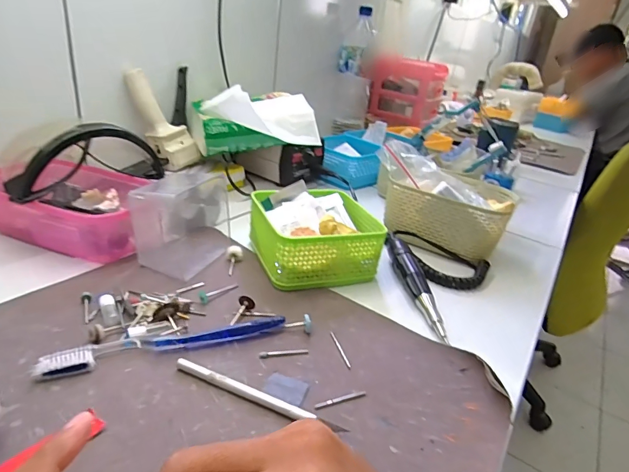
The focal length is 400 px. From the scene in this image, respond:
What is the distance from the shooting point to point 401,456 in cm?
27.3

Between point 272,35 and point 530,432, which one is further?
point 530,432

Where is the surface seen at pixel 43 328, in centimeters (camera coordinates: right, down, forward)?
(-22.5, 7.7, 33.3)

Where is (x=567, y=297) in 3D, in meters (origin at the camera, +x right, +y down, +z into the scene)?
(0.661, 0.162, 1.049)

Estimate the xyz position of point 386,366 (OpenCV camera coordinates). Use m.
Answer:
(0.062, 0.112, 0.347)

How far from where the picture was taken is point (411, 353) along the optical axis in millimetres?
363

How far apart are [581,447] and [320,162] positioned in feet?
4.78

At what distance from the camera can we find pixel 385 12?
43.03 inches

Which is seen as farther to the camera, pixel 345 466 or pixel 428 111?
pixel 428 111

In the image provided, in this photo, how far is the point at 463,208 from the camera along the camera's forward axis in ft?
1.63

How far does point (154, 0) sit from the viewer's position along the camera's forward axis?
0.65 meters

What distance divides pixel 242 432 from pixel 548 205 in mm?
782

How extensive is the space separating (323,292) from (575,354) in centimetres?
145.4

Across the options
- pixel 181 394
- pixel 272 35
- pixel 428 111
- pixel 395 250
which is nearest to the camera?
pixel 181 394

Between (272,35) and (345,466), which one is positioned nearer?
(345,466)

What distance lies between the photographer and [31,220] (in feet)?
1.37

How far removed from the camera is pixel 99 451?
0.25 m

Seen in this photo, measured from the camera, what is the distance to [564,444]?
1448 millimetres

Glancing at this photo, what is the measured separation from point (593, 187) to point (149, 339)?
104.0 cm

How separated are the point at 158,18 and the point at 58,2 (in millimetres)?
211

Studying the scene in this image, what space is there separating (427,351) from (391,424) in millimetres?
94

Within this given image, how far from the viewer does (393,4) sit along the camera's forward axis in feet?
3.55

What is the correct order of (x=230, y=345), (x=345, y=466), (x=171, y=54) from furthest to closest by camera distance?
(x=171, y=54) > (x=230, y=345) > (x=345, y=466)
